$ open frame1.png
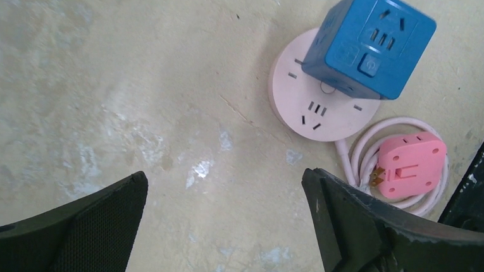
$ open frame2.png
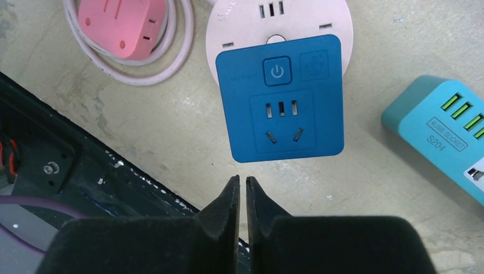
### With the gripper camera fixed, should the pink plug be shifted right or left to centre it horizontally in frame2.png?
right

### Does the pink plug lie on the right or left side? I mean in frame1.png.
right

